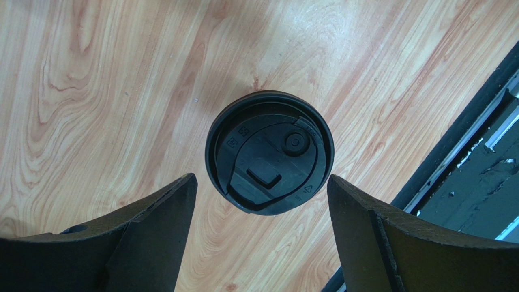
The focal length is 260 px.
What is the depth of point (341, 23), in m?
0.236
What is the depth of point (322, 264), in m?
0.343
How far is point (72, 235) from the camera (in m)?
0.064
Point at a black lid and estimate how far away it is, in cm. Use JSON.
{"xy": [269, 146], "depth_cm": 16.5}
